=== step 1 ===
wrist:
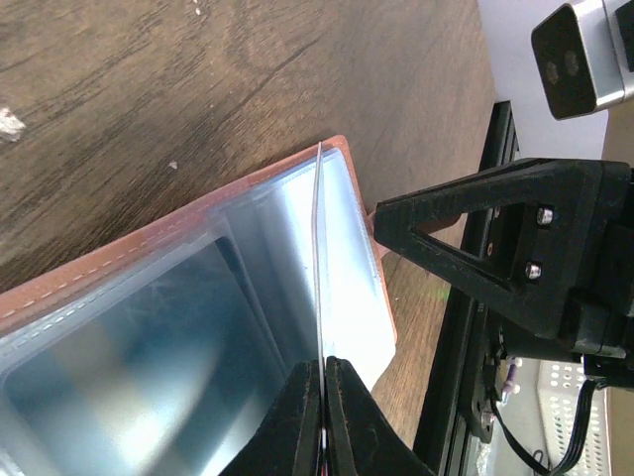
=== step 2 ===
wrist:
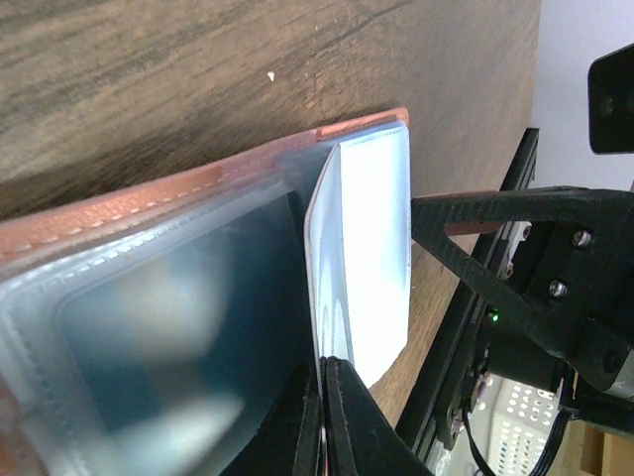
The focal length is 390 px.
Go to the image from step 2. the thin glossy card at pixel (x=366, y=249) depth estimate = 13.3 cm
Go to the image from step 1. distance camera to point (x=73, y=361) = 7.2 cm
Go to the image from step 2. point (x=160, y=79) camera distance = 6.9 cm
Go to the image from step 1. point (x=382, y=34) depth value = 20.8 cm
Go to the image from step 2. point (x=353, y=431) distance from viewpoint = 6.0 cm
